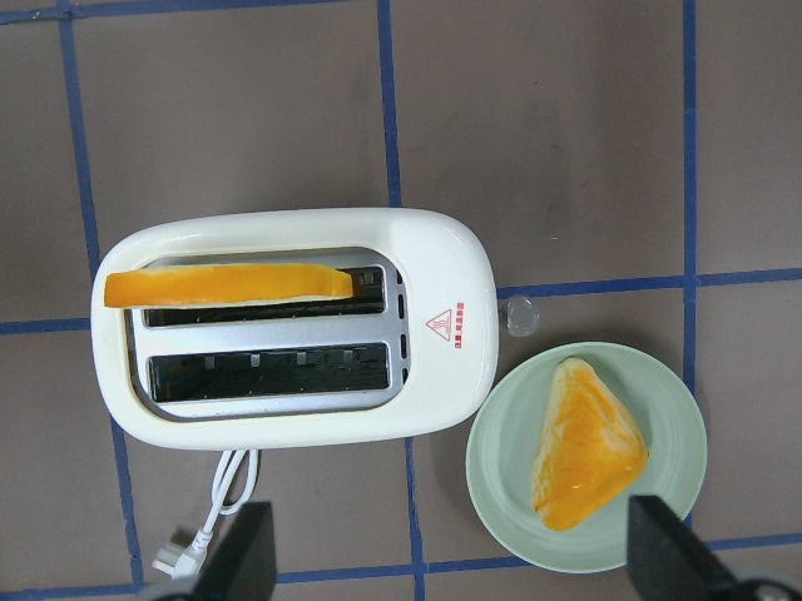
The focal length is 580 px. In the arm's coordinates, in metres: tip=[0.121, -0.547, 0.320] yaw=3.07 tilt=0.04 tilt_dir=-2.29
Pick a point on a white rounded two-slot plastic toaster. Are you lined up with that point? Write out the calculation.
White rounded two-slot plastic toaster: pixel (391, 362)
Where the gripper would land: (419, 383)
Error right in the picture ≈ -0.015 m
Error up in the picture ≈ 0.012 m
Picture right, in the arm's axes = (cos(yaw), sin(yaw)) = (cos(3.07), sin(3.07)) = (-0.997, 0.072)
Picture up, in the arm's axes = (-sin(yaw), cos(yaw)) = (-0.072, -0.997)
Move = error right × picture right + error up × picture up = -0.015 × (-0.997, 0.072) + 0.012 × (-0.072, -0.997) = (0.014, -0.013) m
Target = tip + move = (0.121, -0.547) + (0.014, -0.013) = (0.135, -0.560) m
Length of the move = √(0.014² + (-0.013)²) = 0.019 m
Lined up (within 0.02 m)? 0.019 < 0.02, so yes
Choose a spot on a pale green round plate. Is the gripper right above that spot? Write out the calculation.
Pale green round plate: pixel (505, 432)
Where the gripper would land: (419, 383)
Error right in the picture ≈ 0.078 m
Error up in the picture ≈ -0.082 m
Picture right, in the arm's axes = (cos(yaw), sin(yaw)) = (cos(3.07), sin(3.07)) = (-0.997, 0.072)
Picture up, in the arm's axes = (-sin(yaw), cos(yaw)) = (-0.072, -0.997)
Move = error right × picture right + error up × picture up = 0.078 × (-0.997, 0.072) + (-0.082) × (-0.072, -0.997) = (-0.072, 0.087) m
Target = tip + move = (0.121, -0.547) + (-0.072, 0.087) = (0.049, -0.460) m
Length of the move = √((-0.072)² + 0.087²) = 0.113 m
Lined up (within 0.02 m)? 0.113 ≥ 0.02, so no
